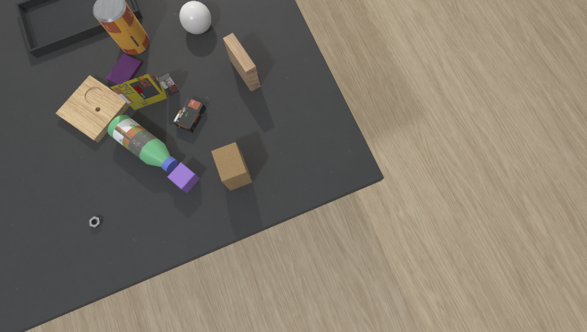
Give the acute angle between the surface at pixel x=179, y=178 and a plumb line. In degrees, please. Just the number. 90
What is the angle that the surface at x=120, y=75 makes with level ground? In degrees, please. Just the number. 0
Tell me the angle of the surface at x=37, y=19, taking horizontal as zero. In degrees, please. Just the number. 0
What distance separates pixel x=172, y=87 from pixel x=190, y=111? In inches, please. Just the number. 3
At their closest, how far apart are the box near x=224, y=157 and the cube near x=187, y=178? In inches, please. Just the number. 2
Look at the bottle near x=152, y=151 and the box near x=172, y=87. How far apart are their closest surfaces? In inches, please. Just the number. 4
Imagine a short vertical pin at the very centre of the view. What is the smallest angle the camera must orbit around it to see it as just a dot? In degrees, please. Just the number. 15
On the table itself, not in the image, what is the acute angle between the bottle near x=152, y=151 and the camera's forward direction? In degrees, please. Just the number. 50
